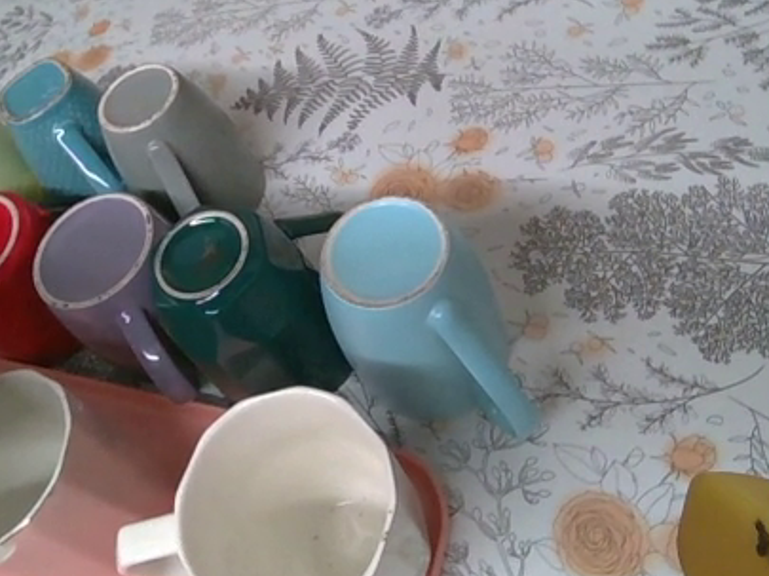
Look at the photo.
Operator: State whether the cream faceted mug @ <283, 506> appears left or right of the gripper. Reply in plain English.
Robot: Compared with the jaws, the cream faceted mug @ <283, 506> is off to the left.
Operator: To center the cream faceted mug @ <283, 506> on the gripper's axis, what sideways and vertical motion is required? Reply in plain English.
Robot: The alignment correction needed for the cream faceted mug @ <283, 506> in the gripper frame is 1 centimetre to the left and 17 centimetres down.
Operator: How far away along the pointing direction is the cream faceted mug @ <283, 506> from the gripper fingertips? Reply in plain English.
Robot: The remaining forward travel before the fingers are even with the cream faceted mug @ <283, 506> is 17 centimetres.
